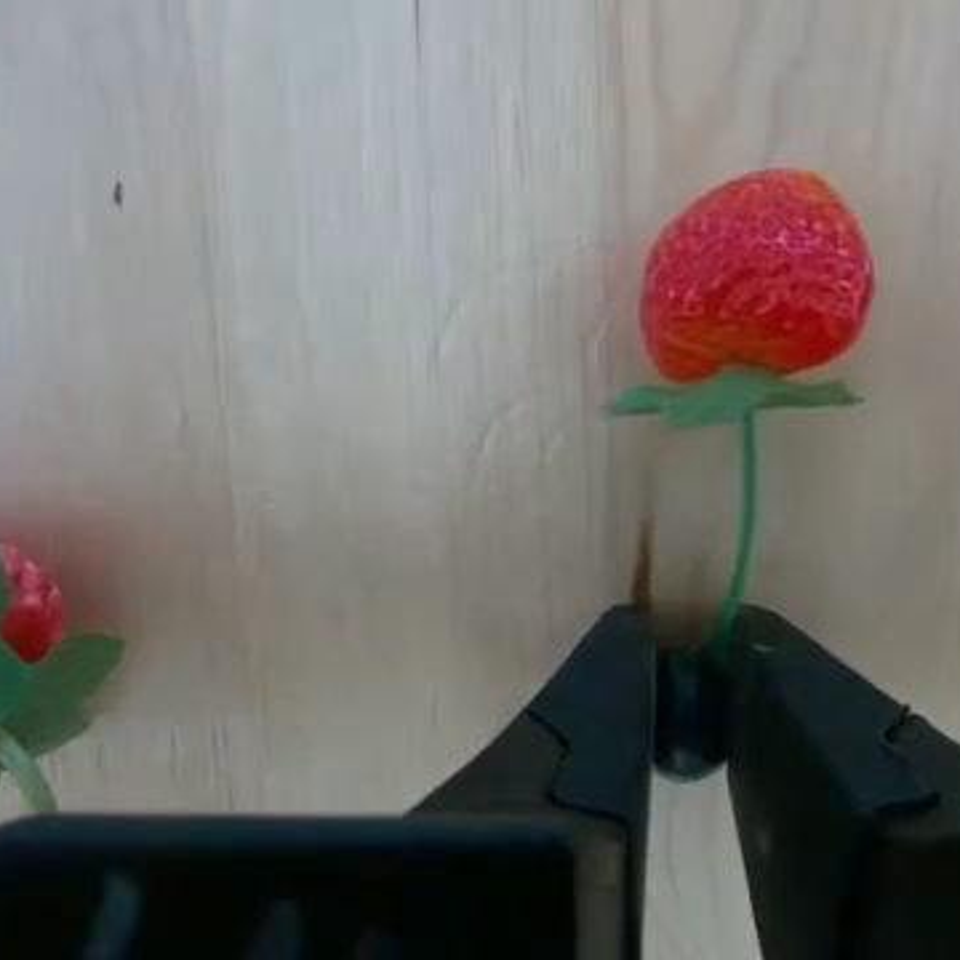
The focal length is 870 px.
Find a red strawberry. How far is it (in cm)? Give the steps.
Location: (761, 268)
Opposite edges: (646, 280), (873, 266)
Span in the image = sqrt((873 - 646)^2 + (280 - 266)^2) = 227 px
Actual span: about 2.3 cm
Depth = focal length * actual span / span in the image = 870 * 2.3 / 227 = 8.8 cm
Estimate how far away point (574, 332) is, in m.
0.098
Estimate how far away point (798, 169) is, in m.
0.094
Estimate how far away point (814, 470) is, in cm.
10.0
